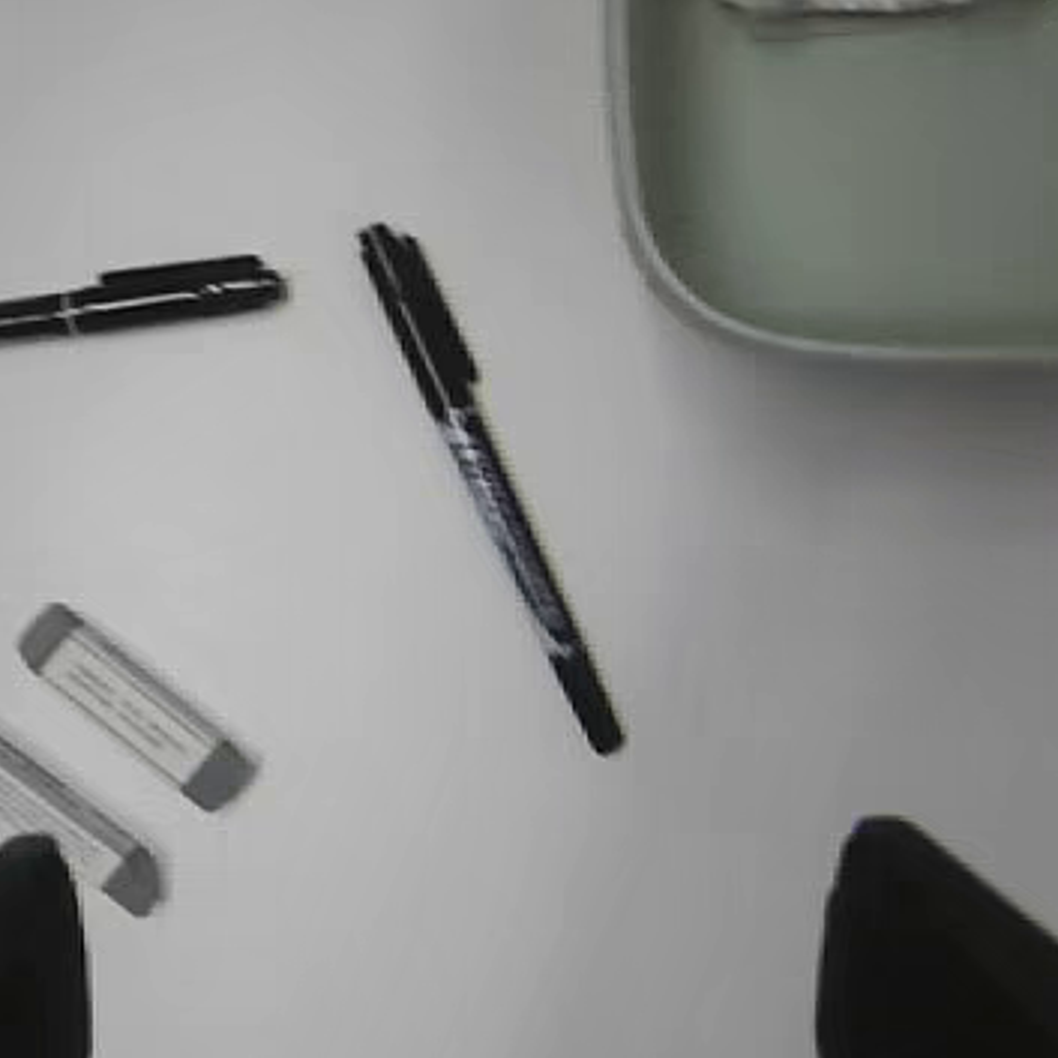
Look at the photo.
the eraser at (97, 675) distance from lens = 14.0 inches
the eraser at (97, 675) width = 0.7 inches
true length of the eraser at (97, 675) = 2.6 inches
